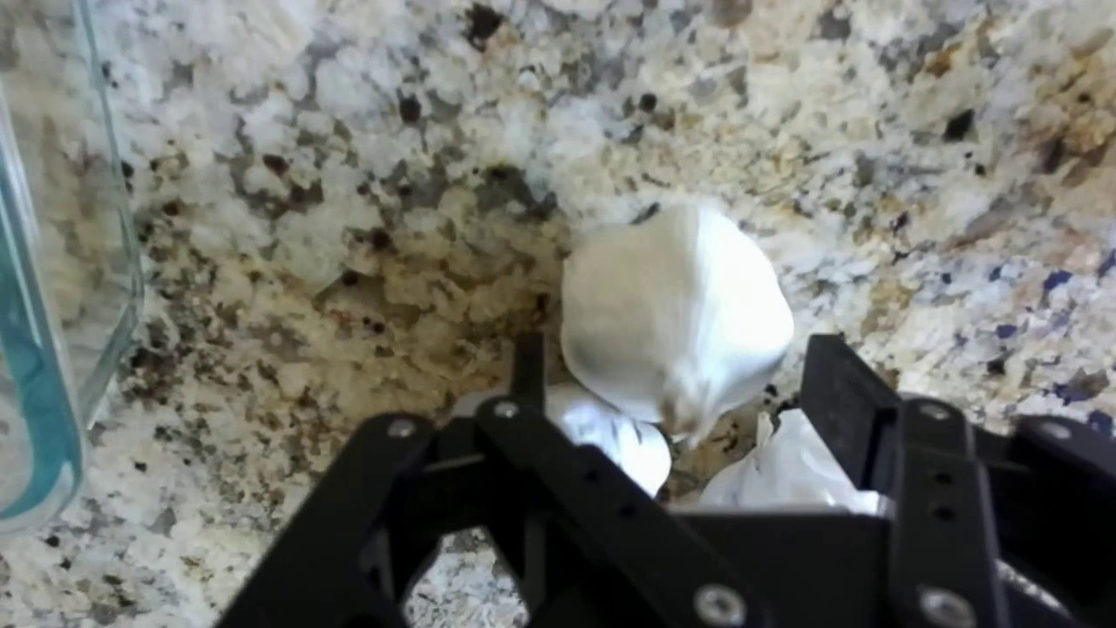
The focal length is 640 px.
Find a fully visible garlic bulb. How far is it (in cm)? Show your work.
Position in the image: (677, 304)
Edge pixels: (586, 388), (755, 244)
Size in the image = √((755 − 586)² + (388 − 244)²) = 222 px
Actual size ≈ 5.6 cm
Distance = focal length × actual size / size in the image = 640 × 5.6 / 222 = 16.1 cm
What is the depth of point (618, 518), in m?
0.09
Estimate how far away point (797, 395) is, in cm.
20.3
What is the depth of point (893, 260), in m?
0.18
